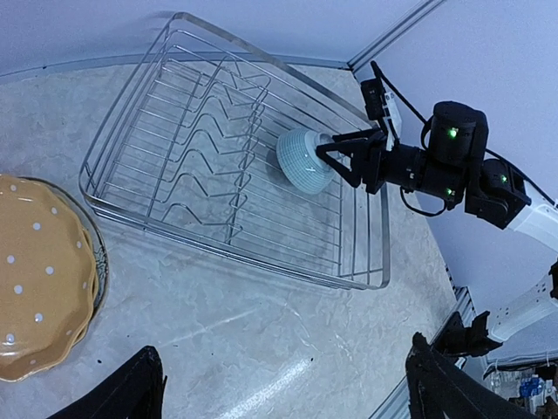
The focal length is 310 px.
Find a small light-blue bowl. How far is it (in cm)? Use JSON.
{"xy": [303, 161], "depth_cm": 43.5}
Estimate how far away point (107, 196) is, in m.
0.342
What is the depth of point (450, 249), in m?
0.789
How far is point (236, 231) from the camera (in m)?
0.427
